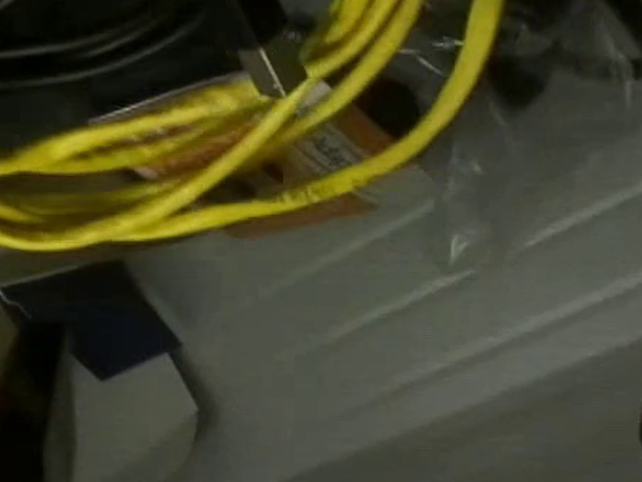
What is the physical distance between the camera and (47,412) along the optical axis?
123mm

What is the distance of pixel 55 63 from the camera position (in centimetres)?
25.7

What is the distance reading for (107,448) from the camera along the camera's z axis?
44.0cm

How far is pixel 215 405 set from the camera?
0.45m

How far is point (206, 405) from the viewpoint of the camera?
44.8 centimetres

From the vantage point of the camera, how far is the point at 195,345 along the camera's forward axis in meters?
0.44
